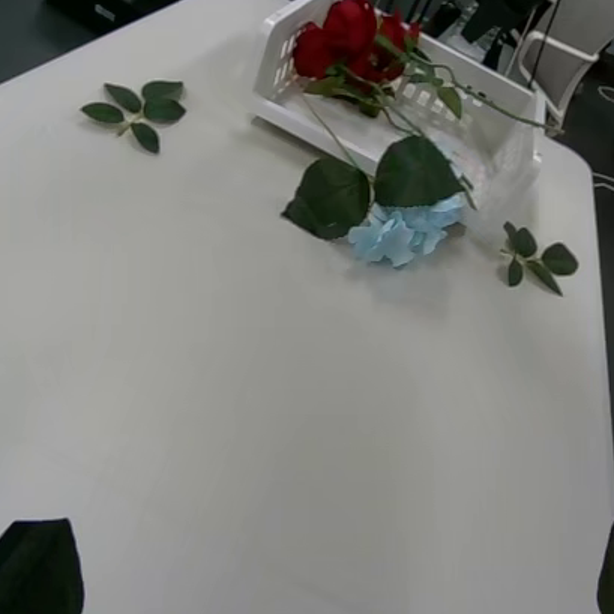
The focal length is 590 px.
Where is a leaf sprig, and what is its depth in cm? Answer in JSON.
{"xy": [158, 102], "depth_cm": 68.6}
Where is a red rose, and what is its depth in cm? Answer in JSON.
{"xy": [313, 53], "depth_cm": 79.0}
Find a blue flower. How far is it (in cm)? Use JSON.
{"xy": [395, 236], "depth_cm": 61.4}
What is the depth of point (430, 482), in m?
0.472
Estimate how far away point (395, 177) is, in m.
0.618
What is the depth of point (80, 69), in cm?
68.5
